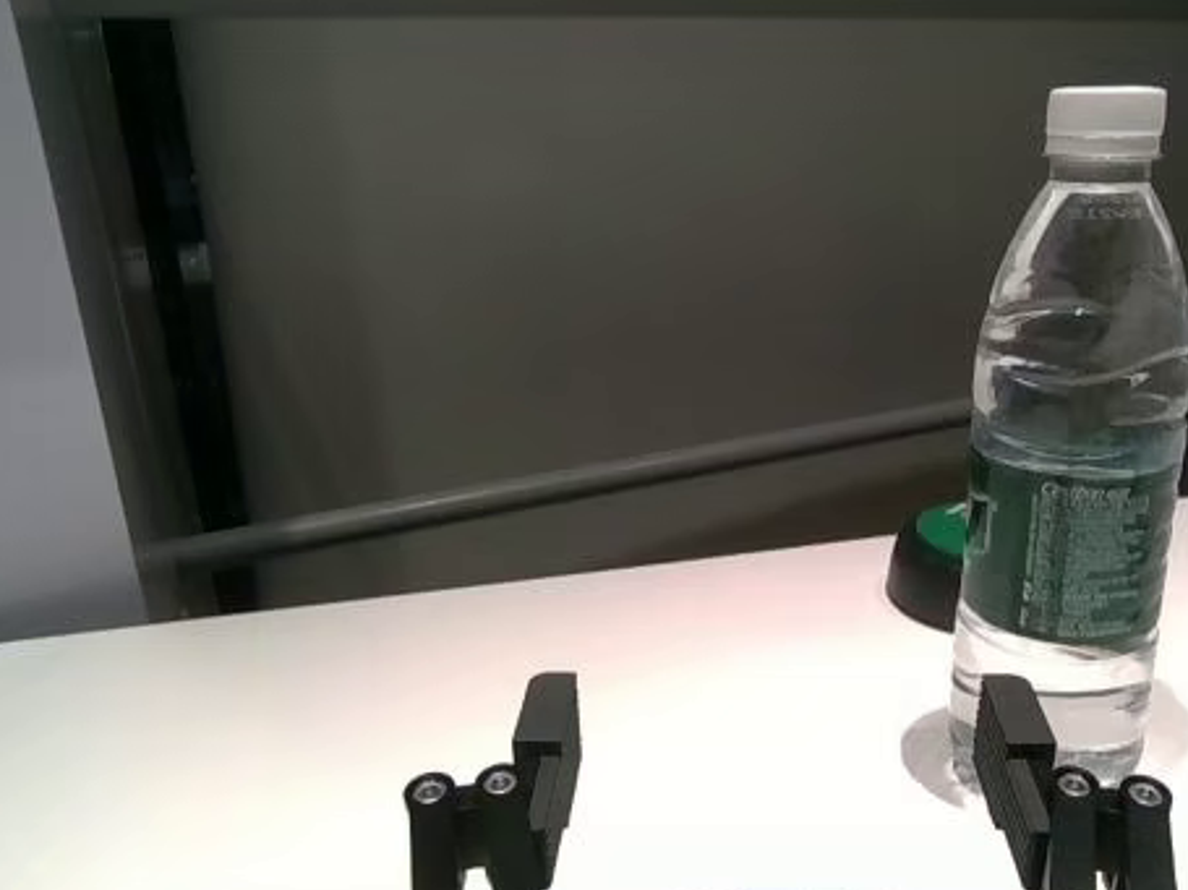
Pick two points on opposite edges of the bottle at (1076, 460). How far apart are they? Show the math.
Physical size ≈ 18.6 cm
Opposite edges: (1056, 738), (1103, 90)
Apparent size = √((1103 - 1056)² + (738 - 90)²) = 650 px
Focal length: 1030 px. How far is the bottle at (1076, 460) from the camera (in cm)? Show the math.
Depth = focal length · physical size / apparent size = 1030 · 18.6 / 650 = 29.5 cm
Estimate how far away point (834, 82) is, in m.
0.93
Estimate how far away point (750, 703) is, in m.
0.39
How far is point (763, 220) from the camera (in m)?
0.94
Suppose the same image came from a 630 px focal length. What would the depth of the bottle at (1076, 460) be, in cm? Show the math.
Depth = focal length · physical size / apparent size = 630 · 18.6 / 650 = 18.0 cm
